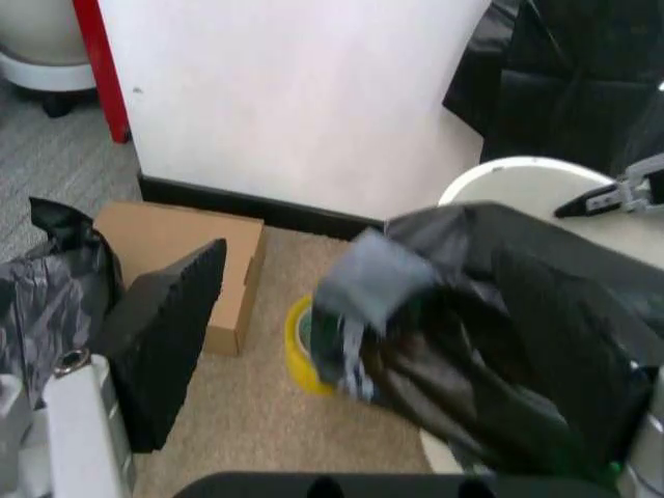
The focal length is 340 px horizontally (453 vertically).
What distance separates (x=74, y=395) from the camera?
0.066 meters

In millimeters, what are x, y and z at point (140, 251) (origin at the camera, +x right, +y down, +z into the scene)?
(-325, 1, 572)

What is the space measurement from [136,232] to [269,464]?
15.06 inches

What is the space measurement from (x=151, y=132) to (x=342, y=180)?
0.375m

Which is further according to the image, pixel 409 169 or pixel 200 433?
pixel 409 169

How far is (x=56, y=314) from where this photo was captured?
415 mm

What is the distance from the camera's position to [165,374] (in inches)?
3.41

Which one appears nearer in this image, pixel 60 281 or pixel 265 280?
pixel 60 281

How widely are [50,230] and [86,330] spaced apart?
13.8 centimetres

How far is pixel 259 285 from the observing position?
633 millimetres

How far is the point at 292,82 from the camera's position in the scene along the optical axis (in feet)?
1.843

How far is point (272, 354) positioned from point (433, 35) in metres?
0.446

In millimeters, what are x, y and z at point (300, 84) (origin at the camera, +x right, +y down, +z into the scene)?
(-50, -208, 561)

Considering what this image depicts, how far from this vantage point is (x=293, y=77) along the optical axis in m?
0.556

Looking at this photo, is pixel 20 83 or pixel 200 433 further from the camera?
pixel 20 83

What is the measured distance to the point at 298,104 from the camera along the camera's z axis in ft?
1.901

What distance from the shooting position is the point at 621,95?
1.476ft
